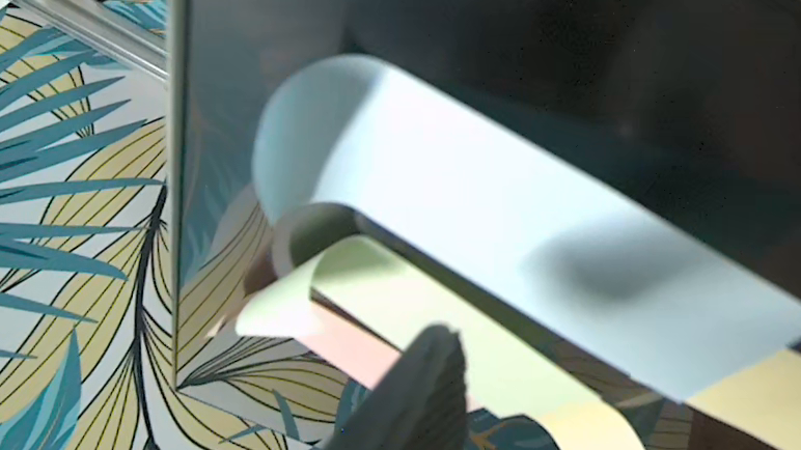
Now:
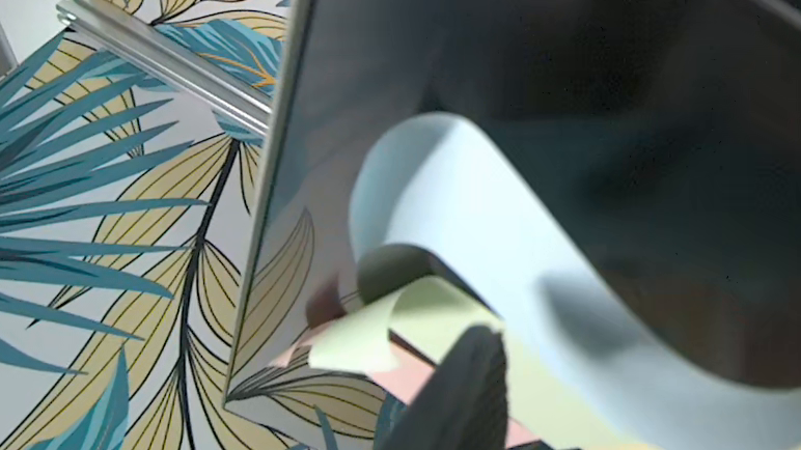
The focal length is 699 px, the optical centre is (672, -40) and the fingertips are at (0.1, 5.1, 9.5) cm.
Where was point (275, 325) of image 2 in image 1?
[221, 300]
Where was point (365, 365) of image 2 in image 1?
[292, 328]
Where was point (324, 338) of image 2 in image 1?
[252, 304]
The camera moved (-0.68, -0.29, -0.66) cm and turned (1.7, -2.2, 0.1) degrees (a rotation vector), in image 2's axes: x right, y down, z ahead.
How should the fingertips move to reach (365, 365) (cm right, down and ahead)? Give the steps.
In image 1: (292, 328)
Lens distortion: small
With the camera's turn undone = (292, 328) rotated by (-1.7, 2.2, -0.1) degrees = (321, 348)
Disparity in x = 321 - 365 = -44 px
Pixels from centre = 321 - 672 = -351 px
Depth = (focal length * move right - pixels from centre * move ahead) / disparity = (699 * (-0.68) - (-351) * (-0.66)) / (-44) = (-475.32 - 231.66) / (-44) = -706.98 / (-44) = 16.1 cm
Right of the camera ≈ -7.1 cm
Down from the camera ≈ 8.7 cm
Offset = (right, down, depth) - fingertips = (-7.1, 8.7, 16.1) - (0.1, 5.1, 9.5) = (-7.2, 3.6, 6.6) cm
Is that point where the fingertips would close? no
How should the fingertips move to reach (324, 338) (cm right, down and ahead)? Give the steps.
In image 1: (252, 304)
Lens distortion: small
With the camera's turn undone = (252, 304) rotated by (-1.7, 2.2, -0.1) degrees = (282, 323)
Disparity in x = 282 - 324 = -42 px
Pixels from centre = 282 - 672 = -390 px
Depth = (focal length * move right - pixels from centre * move ahead) / disparity = (699 * (-0.68) - (-390) * (-0.66)) / (-42) = (-475.32 - 257.4) / (-42) = -732.72 / (-42) = 17.4 cm
Right of the camera ≈ -8.7 cm
Down from the camera ≈ 8.8 cm
Offset = (right, down, depth) - fingertips = (-8.7, 8.8, 17.4) - (0.1, 5.1, 9.5) = (-8.8, 3.7, 7.9) cm
Is that point where the fingertips would close? no
